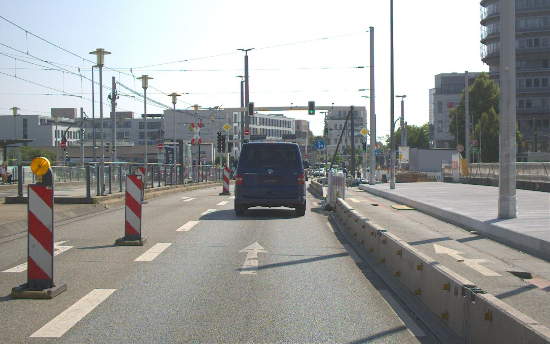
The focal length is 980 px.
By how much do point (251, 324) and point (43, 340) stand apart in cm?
189

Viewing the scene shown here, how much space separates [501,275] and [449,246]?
13.4 ft

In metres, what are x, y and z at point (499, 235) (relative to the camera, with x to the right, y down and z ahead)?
(4.63, 1.36, 20.11)

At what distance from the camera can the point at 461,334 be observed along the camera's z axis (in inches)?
305

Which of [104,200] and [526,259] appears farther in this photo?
[104,200]

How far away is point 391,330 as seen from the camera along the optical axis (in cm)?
882

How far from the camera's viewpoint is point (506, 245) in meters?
18.6

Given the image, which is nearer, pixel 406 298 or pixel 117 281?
pixel 406 298

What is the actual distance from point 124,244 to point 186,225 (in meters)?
5.00

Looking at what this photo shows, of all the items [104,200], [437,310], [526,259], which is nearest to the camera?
[437,310]

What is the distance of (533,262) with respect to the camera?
51.1 ft

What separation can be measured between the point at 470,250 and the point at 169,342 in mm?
9391

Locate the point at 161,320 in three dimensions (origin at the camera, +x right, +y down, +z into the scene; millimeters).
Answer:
(-1046, 1409, 9172)

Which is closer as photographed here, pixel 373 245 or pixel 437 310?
pixel 437 310

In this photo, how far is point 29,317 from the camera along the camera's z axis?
927 centimetres

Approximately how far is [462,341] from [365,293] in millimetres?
3343

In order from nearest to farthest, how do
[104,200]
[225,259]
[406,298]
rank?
[406,298]
[225,259]
[104,200]

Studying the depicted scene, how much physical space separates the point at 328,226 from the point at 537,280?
9.20m

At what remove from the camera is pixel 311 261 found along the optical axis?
14444mm

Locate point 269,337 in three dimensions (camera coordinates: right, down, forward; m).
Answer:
(-0.03, 1.42, 8.31)

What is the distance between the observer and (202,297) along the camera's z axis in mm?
10692

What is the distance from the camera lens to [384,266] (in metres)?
13.4

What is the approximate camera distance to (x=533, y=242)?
17.3 m
